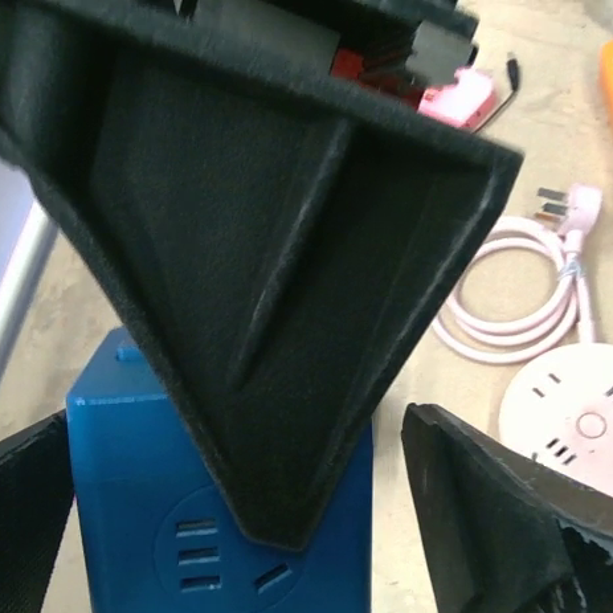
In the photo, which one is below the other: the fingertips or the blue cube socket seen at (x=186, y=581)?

the blue cube socket seen at (x=186, y=581)

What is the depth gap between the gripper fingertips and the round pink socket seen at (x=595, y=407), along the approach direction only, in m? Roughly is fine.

around 0.10 m

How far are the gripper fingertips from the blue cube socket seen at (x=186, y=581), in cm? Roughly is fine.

around 5 cm

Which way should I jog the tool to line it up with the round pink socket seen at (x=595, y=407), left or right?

right

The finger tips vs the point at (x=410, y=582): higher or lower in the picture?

higher

